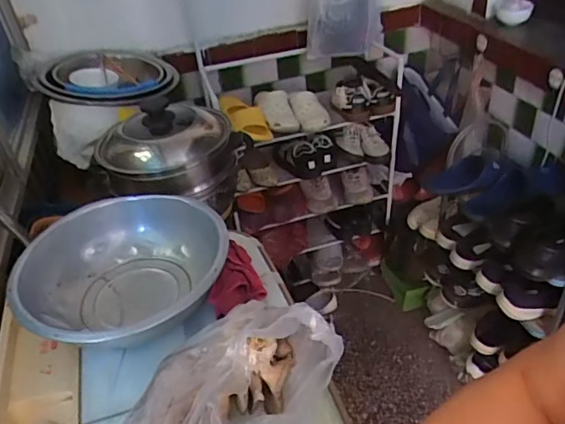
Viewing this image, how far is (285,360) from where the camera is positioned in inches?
25.47

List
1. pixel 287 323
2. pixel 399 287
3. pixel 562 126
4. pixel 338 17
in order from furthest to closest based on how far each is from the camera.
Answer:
pixel 399 287 > pixel 338 17 > pixel 562 126 > pixel 287 323

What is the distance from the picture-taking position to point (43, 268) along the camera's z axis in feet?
2.575

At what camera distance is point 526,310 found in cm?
128.0

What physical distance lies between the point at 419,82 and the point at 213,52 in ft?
2.456

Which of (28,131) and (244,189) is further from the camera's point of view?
(244,189)

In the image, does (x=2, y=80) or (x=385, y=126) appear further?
(x=385, y=126)

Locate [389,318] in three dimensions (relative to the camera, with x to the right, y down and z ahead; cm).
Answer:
(43.3, 42.9, 196.8)

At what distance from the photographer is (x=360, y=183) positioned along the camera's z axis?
1.925 meters

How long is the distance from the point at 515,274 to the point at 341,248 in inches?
32.61

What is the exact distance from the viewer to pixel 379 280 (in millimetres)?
2079

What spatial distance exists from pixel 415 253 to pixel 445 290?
17.3cm

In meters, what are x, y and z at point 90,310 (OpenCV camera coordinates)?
(-0.313, 0.161, 0.797)

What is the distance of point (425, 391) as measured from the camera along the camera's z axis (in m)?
1.687

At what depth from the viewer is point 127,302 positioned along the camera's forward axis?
837 millimetres

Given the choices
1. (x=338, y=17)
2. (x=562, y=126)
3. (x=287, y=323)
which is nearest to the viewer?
(x=287, y=323)

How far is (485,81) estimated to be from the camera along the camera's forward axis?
1526 millimetres

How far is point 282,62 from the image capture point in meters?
1.743

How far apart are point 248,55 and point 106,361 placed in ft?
3.963

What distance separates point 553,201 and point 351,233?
2.961 ft

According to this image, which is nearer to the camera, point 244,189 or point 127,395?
point 127,395

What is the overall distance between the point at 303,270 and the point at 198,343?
4.848ft

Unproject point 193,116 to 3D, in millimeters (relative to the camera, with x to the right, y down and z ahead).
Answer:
(-198, -213, 1087)
